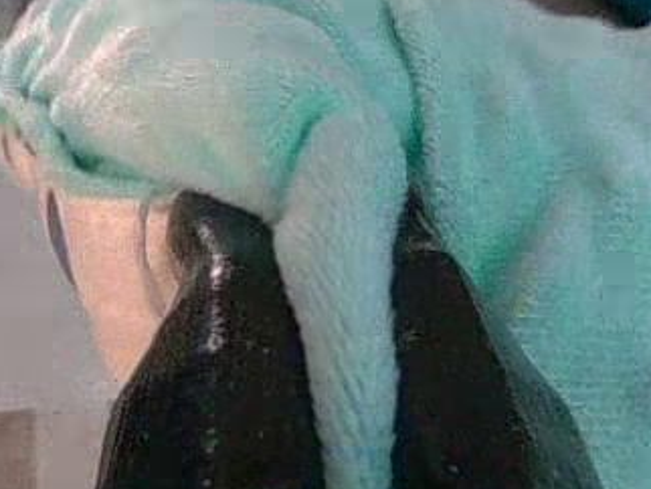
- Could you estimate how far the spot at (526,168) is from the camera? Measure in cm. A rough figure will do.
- Its depth is about 11 centimeters.
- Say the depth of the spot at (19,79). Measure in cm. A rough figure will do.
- Approximately 14 centimeters.
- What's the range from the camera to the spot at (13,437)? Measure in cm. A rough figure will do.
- The depth is 99 centimeters.
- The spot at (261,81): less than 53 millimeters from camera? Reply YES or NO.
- NO
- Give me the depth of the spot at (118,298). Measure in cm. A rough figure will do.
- Roughly 11 centimeters.
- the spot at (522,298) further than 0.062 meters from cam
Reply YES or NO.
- YES
